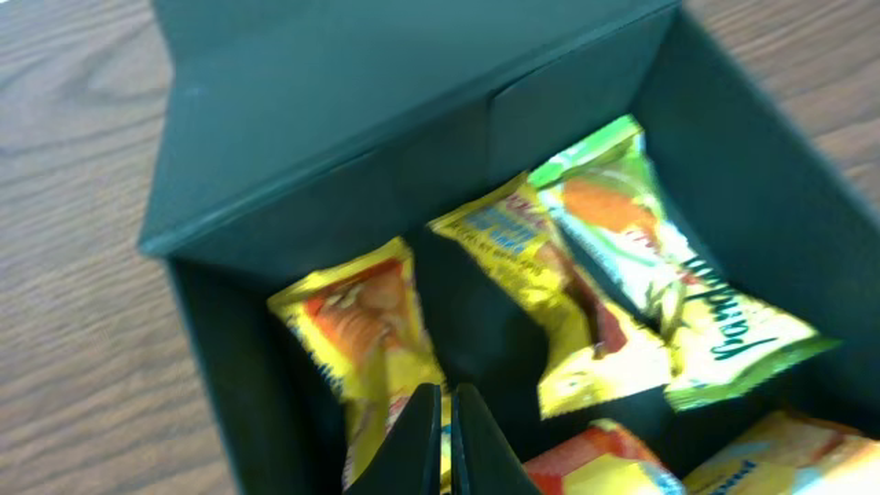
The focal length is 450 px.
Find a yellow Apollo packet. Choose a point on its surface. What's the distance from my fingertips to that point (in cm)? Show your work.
Where the fingertips would meet: at (438, 406), depth: about 9.5 cm
Yellow Apollo packet: at (607, 355), depth: about 15.7 cm
Forward = object depth - fingertip depth = 15.7 - 9.5 = 6.2 cm
Right of the fingertips: about 5.9 cm
Down from the fingertips: about 0.4 cm
Straight-line distance = sqrt(forward^2 + right^2 + down^2) = sqrt(6.2^2 + 5.9^2 + 0.4^2) = 8.6 cm
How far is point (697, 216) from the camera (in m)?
0.20
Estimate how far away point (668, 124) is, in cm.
18.8
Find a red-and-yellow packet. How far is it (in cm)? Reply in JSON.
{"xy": [602, 462], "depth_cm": 12.7}
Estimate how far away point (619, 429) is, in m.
0.14
